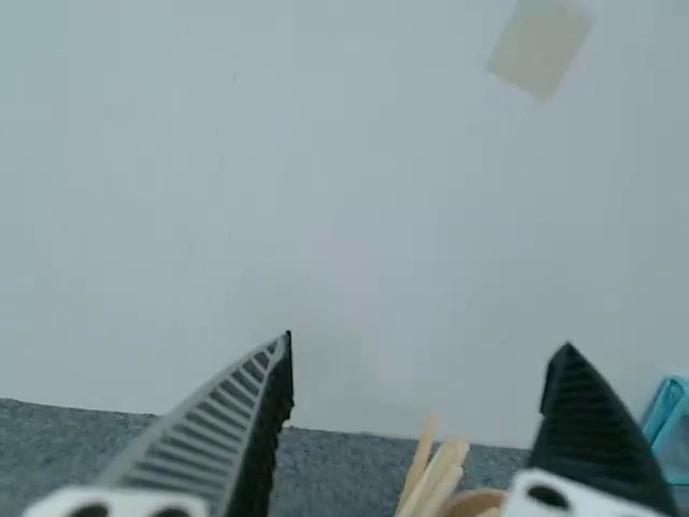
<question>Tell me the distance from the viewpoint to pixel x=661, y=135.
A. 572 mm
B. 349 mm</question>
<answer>B.</answer>
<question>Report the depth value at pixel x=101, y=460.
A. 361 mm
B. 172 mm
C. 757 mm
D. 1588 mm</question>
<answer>A.</answer>
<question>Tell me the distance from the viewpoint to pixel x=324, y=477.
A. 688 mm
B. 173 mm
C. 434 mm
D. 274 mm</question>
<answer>C.</answer>
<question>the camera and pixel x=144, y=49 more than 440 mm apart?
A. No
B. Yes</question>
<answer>A.</answer>
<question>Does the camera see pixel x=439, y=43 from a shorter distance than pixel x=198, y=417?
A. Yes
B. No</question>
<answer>B.</answer>
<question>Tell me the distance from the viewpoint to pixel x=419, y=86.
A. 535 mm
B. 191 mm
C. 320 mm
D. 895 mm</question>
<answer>C.</answer>
